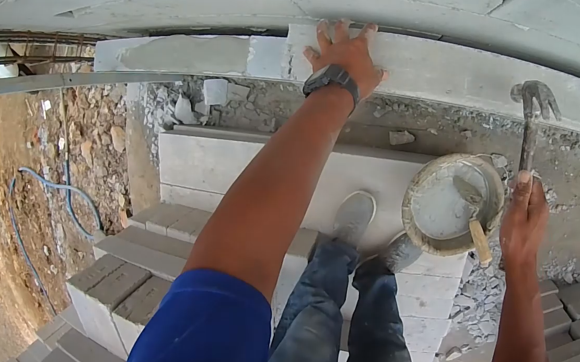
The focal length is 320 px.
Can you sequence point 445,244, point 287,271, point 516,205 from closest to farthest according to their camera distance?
point 516,205 → point 445,244 → point 287,271

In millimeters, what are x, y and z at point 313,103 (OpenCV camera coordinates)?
(25, -88, 356)

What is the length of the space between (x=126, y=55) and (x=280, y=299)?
2.886ft

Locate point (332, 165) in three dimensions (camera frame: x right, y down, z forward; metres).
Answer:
(0.140, -0.051, 1.064)

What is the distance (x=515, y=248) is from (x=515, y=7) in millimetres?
305

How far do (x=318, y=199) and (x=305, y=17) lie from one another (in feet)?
2.071

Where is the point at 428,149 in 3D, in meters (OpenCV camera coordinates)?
(0.508, -0.115, 1.100)

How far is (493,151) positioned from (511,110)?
2.264 ft

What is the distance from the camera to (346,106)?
1.186 feet

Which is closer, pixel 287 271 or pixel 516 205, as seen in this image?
pixel 516 205

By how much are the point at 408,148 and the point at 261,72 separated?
2.145 feet

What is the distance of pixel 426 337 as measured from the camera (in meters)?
1.080

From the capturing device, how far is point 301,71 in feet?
1.678

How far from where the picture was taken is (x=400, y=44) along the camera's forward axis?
45.7 cm

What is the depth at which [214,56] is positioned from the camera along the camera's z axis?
755 mm

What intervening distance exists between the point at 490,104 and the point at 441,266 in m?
0.740

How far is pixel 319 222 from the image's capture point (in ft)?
3.540

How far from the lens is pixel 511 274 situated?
0.334 m

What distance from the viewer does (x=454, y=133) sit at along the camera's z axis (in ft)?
3.433

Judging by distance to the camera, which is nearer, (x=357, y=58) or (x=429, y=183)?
(x=357, y=58)

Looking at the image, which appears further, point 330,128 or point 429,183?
point 429,183

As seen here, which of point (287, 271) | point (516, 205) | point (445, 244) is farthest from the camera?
point (287, 271)

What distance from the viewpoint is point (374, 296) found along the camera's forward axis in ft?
2.799
